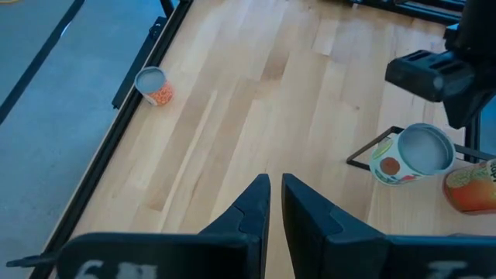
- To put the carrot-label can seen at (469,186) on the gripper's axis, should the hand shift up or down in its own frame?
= Down
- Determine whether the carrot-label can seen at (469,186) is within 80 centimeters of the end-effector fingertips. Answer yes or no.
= Yes
